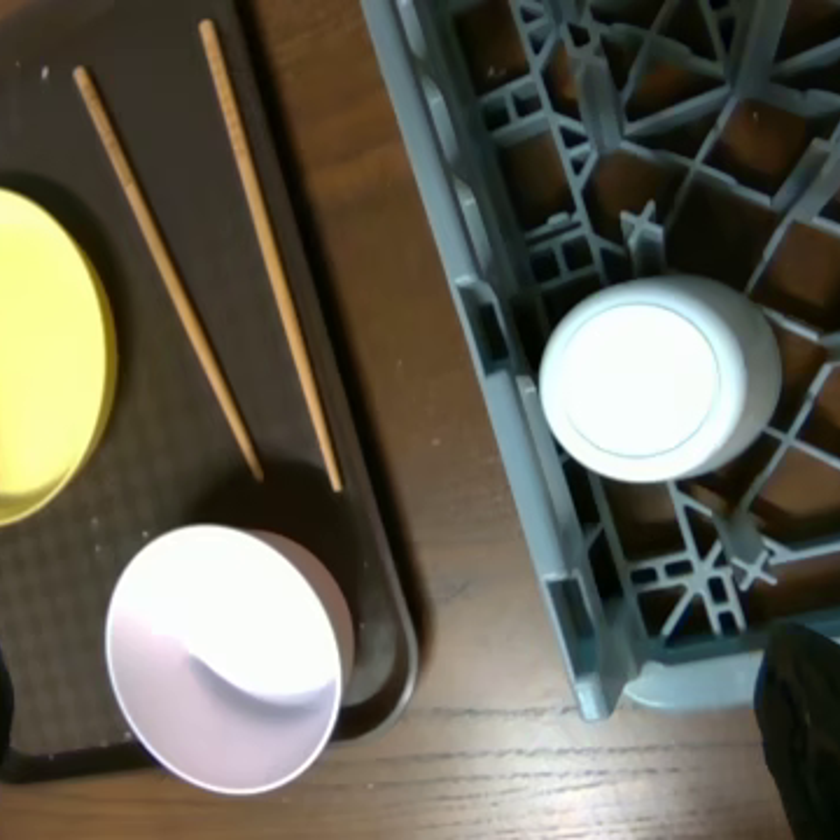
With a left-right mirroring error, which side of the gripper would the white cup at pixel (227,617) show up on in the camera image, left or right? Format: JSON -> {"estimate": "right"}
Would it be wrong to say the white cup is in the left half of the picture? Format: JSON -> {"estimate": "no"}
